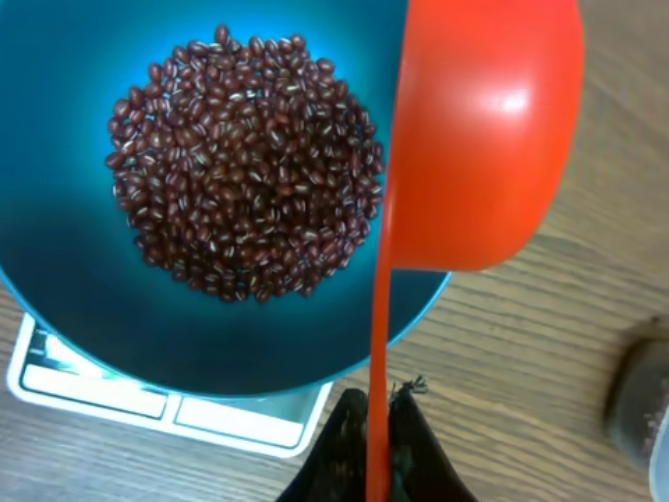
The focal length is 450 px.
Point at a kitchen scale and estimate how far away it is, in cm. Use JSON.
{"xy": [266, 426], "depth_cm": 24.5}
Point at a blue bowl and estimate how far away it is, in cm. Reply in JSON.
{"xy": [59, 55], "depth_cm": 15.6}
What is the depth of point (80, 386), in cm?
22.2
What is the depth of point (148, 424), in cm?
23.3
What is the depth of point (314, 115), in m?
0.21
